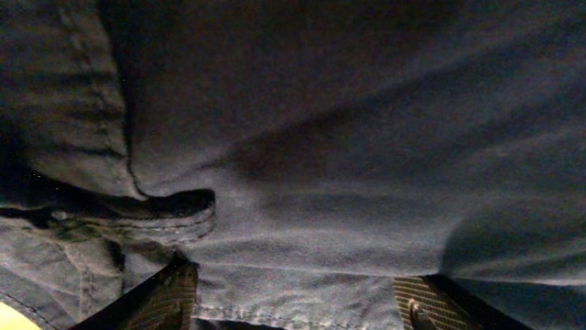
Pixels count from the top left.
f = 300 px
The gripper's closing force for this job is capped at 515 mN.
**Tell me how far into the scene the spot at pixel (81,219) sits, measured from the camera. Use cm.**
7.6 centimeters

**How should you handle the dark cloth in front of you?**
Pinch it gently by an edge and lift slowly so the stitching isn't strained.

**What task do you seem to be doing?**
Handling or picking up a dark garment

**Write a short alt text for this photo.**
A close-up of dark, creased fabric with stitched seams, with gripper fingertips at the bottom edge.

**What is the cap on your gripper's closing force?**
515 mN

**i need the depth for the fabric hem at (302,307)
Use cm.**
11.2 centimeters

